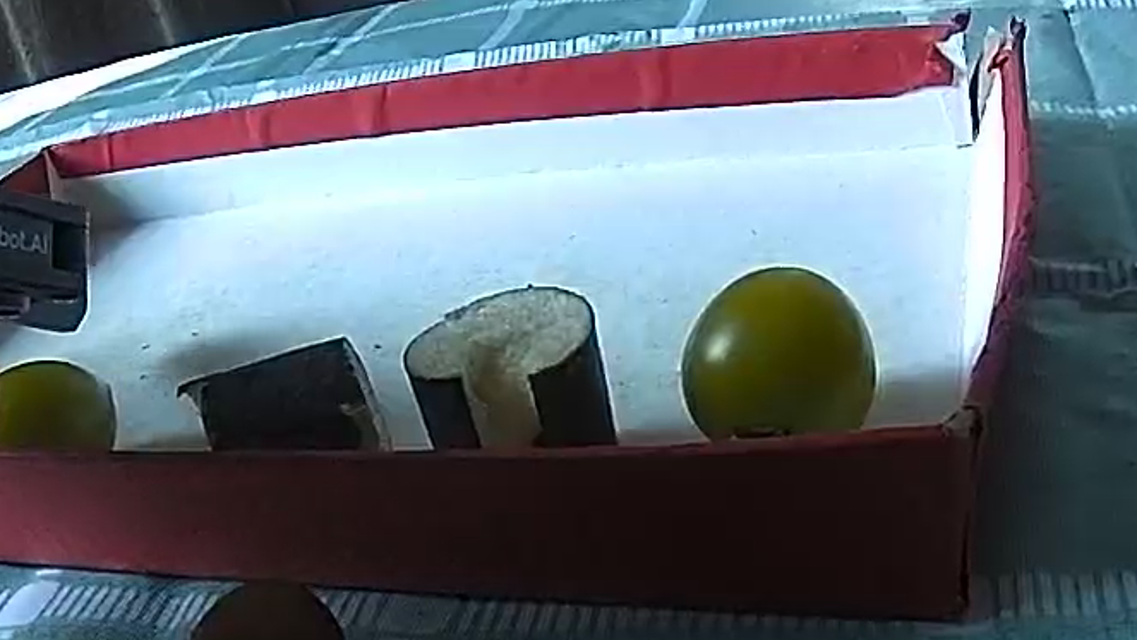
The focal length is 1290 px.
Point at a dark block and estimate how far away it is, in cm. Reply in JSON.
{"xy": [288, 397], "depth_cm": 23.0}
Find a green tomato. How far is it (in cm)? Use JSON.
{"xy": [36, 409], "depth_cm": 26.6}
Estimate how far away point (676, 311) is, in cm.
28.8
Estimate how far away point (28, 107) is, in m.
0.691
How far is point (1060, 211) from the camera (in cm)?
28.4
